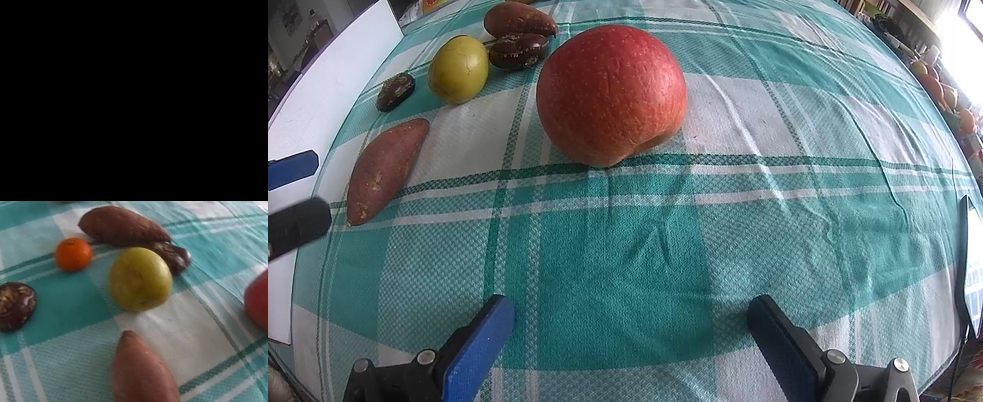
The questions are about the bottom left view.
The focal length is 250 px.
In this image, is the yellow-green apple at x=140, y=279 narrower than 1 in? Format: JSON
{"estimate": false}
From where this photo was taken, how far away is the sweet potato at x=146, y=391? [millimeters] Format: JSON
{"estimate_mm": 132}
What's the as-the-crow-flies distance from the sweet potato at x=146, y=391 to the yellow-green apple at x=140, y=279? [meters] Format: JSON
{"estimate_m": 0.082}
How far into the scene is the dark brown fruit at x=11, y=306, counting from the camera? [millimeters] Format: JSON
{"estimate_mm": 174}
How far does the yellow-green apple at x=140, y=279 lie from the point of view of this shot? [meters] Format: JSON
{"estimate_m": 0.173}
